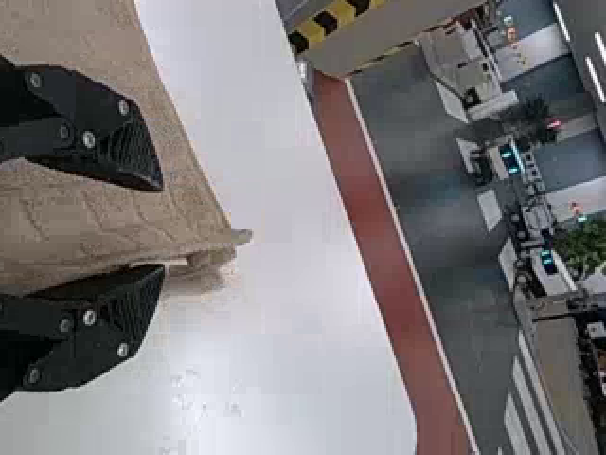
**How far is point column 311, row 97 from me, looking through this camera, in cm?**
About 224.5 centimeters.

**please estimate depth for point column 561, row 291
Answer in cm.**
About 585.5 centimeters.

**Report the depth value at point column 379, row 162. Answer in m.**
About 3.243 meters.

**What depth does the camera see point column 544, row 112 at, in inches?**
About 448.7 inches.

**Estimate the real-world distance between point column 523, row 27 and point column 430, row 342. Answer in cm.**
About 1127.1 centimeters.

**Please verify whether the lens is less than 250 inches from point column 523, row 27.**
Nope.

